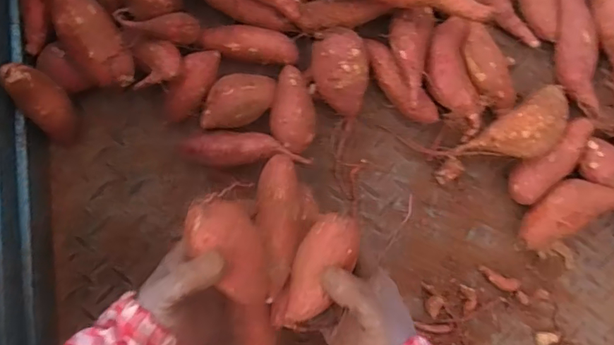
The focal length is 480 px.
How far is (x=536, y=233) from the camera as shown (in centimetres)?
51.9

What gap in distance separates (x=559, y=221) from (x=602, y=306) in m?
0.134

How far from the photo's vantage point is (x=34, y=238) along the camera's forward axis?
485 millimetres

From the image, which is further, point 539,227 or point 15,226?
point 539,227

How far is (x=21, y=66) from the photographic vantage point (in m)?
0.420

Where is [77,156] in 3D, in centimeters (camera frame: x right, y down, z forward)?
(-25.6, -1.9, 51.8)

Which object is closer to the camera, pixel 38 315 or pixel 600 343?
pixel 38 315

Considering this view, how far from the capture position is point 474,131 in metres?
0.501

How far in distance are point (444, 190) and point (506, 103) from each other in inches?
4.48

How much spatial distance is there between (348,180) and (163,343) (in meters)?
0.264

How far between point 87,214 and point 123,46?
0.631 feet

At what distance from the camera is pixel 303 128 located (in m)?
0.484

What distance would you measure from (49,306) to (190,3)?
1.176 feet

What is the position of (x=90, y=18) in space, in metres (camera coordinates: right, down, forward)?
(-0.205, -0.146, 0.433)

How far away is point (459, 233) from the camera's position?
54.6 cm

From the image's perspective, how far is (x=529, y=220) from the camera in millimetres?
526

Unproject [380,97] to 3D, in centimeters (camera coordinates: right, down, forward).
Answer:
(8.2, -8.5, 53.6)

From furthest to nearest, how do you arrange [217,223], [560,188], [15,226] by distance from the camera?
[560,188], [15,226], [217,223]

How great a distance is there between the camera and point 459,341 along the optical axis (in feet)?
1.768

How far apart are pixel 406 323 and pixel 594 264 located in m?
0.298

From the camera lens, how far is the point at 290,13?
1.545 feet

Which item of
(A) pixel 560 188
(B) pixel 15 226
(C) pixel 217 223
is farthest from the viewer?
(A) pixel 560 188

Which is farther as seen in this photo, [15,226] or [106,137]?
[106,137]
